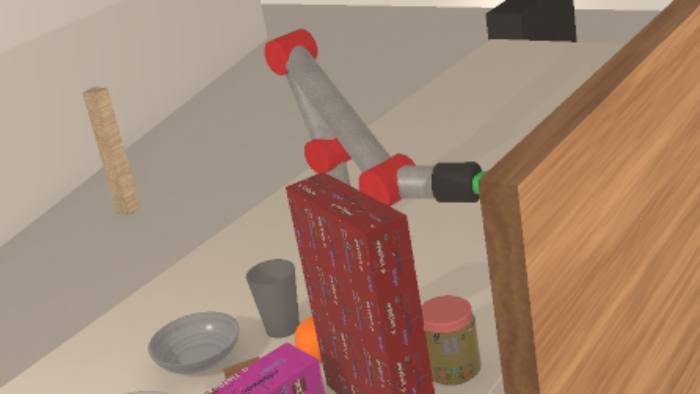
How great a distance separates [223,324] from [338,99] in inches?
14.68

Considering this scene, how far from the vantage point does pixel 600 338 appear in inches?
21.76

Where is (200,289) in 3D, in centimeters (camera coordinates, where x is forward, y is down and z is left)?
(164.3, 15.1, 24.5)

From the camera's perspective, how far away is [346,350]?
4.095ft

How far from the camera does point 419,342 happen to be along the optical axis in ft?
3.835

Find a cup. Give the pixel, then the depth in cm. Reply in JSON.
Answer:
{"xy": [275, 295], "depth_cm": 143.3}

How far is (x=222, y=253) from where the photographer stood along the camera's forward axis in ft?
5.726

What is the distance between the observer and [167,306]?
1610 mm

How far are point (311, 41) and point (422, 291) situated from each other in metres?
0.440

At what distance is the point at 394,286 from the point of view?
1.124 meters

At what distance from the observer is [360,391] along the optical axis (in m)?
1.257

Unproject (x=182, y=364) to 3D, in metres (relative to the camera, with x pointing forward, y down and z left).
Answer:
(1.381, 0.230, 0.229)

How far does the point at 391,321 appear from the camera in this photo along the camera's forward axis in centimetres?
113.6

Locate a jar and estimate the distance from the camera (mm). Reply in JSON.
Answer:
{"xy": [451, 339], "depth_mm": 1268}
